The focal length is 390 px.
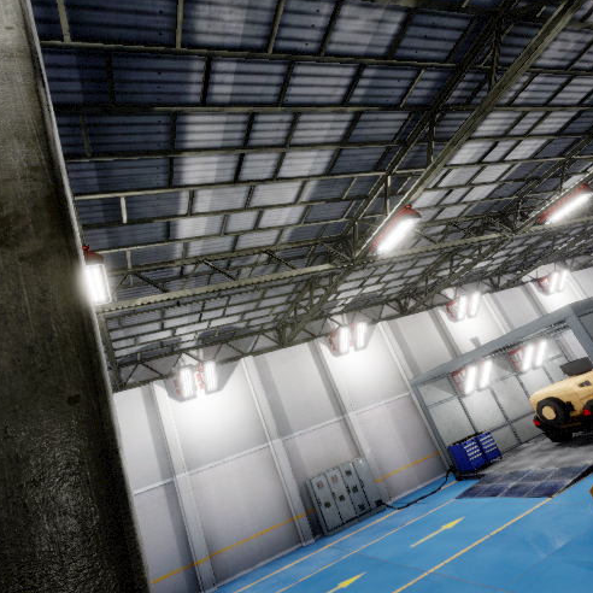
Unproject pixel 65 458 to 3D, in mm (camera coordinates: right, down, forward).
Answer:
(-751, 528, 1182)

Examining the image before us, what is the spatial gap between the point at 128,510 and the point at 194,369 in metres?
16.2

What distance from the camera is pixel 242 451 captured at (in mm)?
15803

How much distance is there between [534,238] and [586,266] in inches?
455

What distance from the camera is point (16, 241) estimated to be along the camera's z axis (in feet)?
4.78

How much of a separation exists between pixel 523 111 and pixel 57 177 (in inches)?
470

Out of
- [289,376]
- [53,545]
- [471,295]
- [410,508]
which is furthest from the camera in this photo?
[471,295]

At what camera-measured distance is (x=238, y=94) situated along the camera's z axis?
670cm

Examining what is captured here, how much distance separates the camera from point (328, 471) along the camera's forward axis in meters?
16.0

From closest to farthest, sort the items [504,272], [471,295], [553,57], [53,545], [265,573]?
[53,545]
[553,57]
[265,573]
[471,295]
[504,272]

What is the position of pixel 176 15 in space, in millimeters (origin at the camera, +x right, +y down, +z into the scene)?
(-1615, -3734, 5220)

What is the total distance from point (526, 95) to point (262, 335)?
13190 mm

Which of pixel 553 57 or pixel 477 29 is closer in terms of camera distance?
pixel 477 29

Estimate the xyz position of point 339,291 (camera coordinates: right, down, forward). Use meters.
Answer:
(1.89, -0.20, 17.75)

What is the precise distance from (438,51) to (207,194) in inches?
207

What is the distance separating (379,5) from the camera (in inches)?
249

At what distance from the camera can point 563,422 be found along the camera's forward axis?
47.1ft

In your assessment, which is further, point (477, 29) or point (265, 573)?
point (265, 573)

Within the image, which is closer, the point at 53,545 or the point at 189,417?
the point at 53,545

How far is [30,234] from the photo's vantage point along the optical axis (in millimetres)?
1491

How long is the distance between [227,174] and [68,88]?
11.0 feet

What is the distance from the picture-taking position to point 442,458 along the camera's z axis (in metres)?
18.5

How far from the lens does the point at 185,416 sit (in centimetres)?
1568
